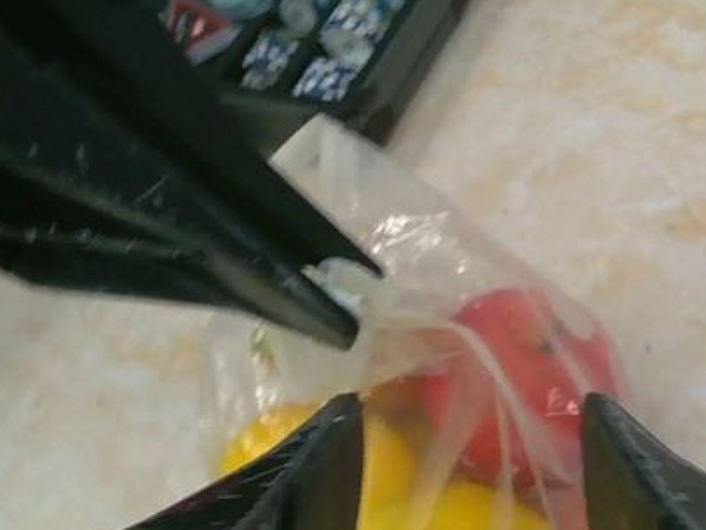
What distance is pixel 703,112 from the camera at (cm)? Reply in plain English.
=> 46.8 centimeters from the camera.
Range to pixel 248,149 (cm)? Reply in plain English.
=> It's roughly 15.4 centimeters from the lens.
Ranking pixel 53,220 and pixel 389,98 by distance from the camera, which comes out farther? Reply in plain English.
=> Pixel 389,98 is further away.
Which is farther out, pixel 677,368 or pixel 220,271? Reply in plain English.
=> Probably pixel 677,368.
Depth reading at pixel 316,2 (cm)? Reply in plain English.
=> Looks like 54.6 centimeters.
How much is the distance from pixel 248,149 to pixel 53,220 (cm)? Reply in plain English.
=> About 4.2 centimeters, straight-line.
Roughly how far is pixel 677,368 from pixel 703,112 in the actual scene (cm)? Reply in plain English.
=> The distance is about 19.6 centimeters.
